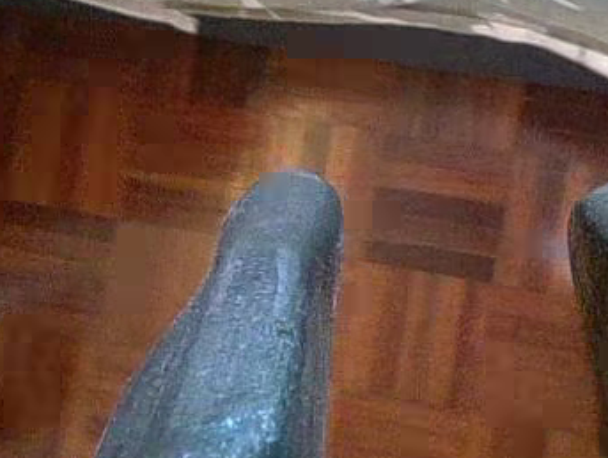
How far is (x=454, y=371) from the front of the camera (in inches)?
26.98

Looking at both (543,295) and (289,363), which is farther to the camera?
(543,295)

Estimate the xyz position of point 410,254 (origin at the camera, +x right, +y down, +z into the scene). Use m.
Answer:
(0.101, 0.025, 0.684)

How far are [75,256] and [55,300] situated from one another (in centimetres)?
5.4

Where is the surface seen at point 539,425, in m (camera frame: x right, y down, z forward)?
(0.224, 0.187, 0.672)

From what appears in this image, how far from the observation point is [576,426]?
0.664 m

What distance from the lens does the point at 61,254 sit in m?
0.803

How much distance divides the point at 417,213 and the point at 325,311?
1.987ft

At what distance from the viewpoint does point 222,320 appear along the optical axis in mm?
66

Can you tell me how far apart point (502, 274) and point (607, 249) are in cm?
60.2

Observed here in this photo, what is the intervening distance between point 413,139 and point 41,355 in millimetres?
465

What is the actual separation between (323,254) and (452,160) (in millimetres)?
604

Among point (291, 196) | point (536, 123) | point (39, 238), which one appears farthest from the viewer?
point (39, 238)

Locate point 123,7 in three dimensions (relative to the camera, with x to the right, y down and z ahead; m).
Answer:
(-0.121, -0.149, 0.488)

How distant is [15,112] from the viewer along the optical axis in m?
0.808

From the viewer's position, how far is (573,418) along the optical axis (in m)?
0.664

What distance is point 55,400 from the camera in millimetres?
817

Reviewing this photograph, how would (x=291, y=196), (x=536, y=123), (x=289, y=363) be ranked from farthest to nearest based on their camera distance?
(x=536, y=123) > (x=291, y=196) > (x=289, y=363)

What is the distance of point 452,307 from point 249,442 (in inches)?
25.31

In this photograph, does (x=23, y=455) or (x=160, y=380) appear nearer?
(x=160, y=380)

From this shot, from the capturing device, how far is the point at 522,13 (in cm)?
36.2

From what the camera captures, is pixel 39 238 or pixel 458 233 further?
pixel 39 238

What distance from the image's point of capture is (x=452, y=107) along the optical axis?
0.662m
